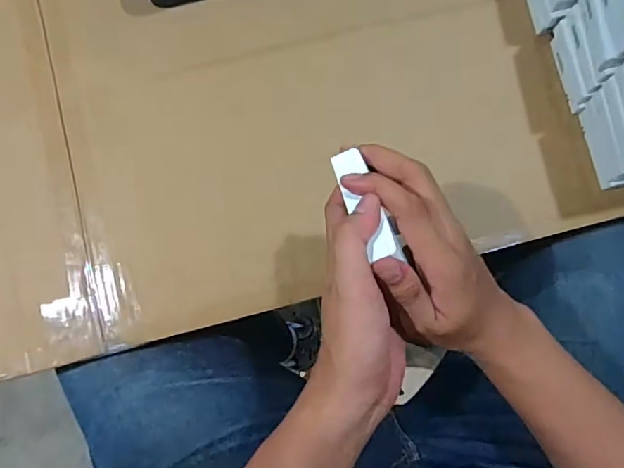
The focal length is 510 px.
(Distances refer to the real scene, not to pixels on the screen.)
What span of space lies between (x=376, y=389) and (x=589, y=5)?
1.288 ft

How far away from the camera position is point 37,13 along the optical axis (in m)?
0.567

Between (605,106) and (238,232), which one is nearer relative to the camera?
(605,106)

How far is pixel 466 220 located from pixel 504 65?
6.79 inches

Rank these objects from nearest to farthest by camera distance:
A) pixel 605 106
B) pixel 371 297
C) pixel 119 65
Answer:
pixel 371 297 → pixel 605 106 → pixel 119 65

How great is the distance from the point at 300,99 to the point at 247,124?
7.0 centimetres

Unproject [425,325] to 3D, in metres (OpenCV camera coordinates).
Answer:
(0.075, 0.058, 0.329)

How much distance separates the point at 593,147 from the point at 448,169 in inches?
5.88

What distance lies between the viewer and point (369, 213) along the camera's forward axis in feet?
0.997

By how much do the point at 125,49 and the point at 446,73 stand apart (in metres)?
0.355

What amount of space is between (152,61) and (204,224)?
0.619ft

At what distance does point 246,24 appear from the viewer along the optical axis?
0.588 m

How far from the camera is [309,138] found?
61.5cm

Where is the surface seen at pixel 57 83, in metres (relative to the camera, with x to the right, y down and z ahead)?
(-0.267, -0.161, 0.557)

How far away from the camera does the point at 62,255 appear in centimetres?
53.7

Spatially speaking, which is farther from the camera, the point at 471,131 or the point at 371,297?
the point at 471,131

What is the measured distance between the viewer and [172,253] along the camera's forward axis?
1.886ft

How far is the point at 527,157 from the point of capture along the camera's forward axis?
528 mm

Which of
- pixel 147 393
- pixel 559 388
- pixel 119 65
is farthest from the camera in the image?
pixel 119 65

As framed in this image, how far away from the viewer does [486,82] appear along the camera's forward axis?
54.2 cm

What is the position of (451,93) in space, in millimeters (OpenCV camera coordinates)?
(159, -160, 562)

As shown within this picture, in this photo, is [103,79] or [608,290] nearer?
[608,290]

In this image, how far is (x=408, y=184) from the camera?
333 millimetres
